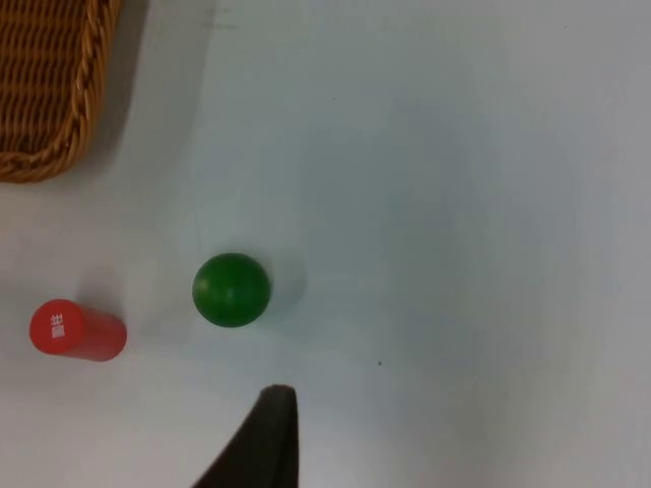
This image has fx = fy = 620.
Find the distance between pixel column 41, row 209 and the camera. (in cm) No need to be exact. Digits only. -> 40
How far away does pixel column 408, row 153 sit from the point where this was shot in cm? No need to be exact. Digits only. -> 40
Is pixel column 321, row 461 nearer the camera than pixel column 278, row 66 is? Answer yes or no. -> Yes.
